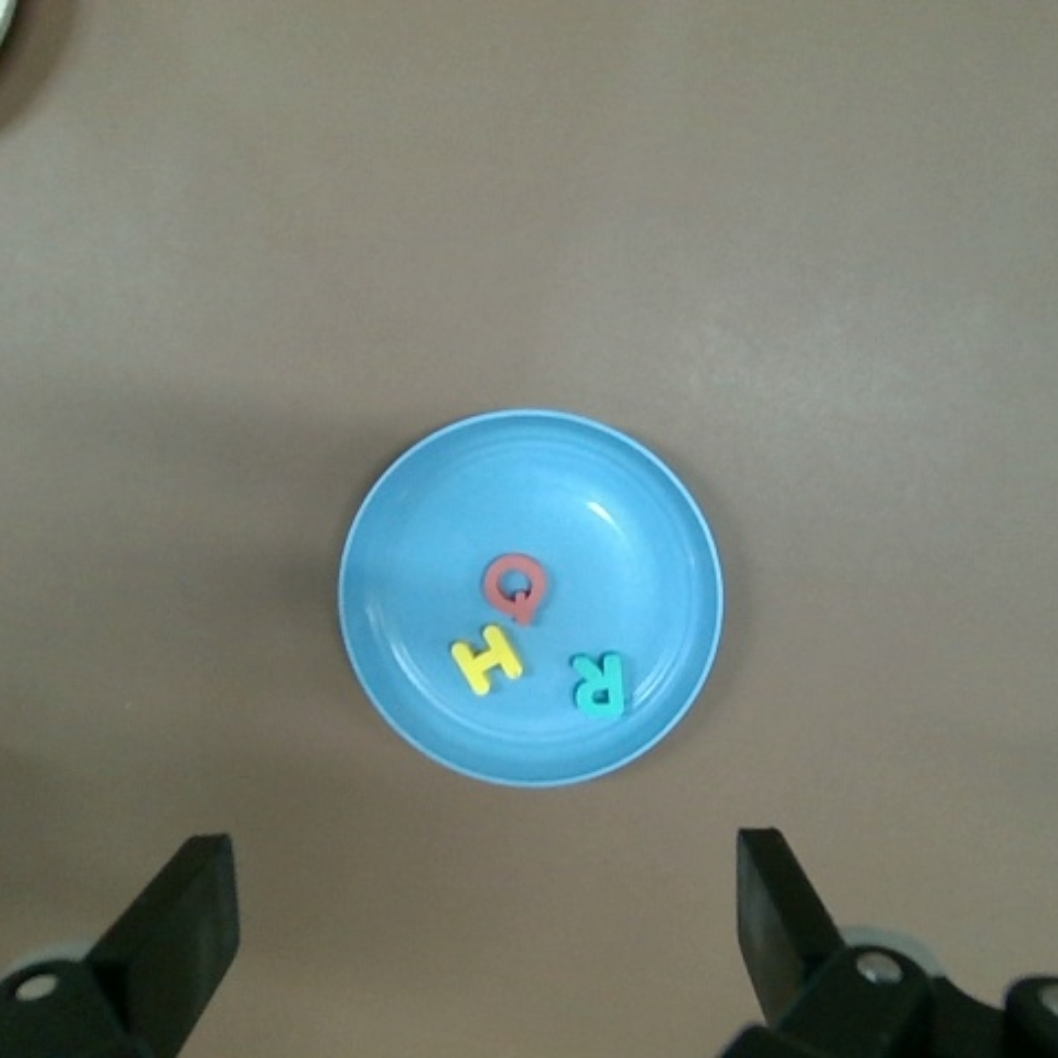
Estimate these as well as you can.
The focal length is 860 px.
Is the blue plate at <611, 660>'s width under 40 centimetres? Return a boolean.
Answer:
true
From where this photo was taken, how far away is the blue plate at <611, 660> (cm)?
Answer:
45 centimetres
